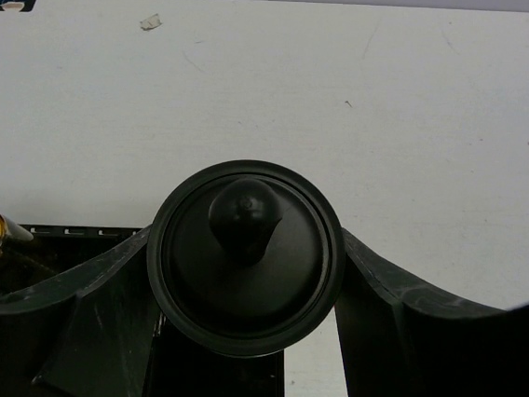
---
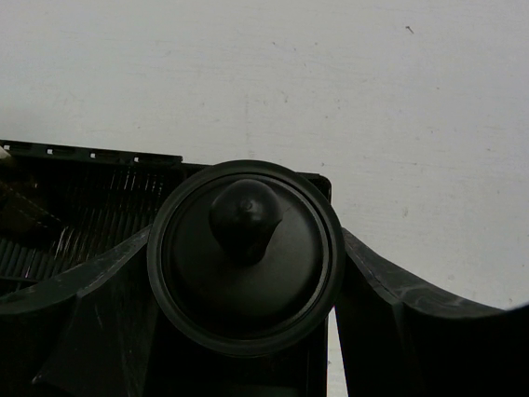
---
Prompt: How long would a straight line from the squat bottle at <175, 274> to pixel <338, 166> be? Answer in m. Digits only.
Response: 0.199

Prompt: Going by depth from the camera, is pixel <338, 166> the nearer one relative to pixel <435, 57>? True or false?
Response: True.

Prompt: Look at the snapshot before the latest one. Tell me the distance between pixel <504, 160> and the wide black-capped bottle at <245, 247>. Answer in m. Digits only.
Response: 0.406

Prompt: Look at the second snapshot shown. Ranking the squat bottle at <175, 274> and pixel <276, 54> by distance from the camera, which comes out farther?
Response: pixel <276, 54>

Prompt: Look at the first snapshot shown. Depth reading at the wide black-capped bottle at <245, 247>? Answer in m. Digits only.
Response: 0.088

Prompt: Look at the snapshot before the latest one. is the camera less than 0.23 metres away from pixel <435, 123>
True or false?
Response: False.

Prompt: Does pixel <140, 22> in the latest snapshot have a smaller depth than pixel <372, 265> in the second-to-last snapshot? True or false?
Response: False.

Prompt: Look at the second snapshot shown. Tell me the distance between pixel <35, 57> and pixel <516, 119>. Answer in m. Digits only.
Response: 0.409

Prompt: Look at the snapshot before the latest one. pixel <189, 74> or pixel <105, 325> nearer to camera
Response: pixel <105, 325>

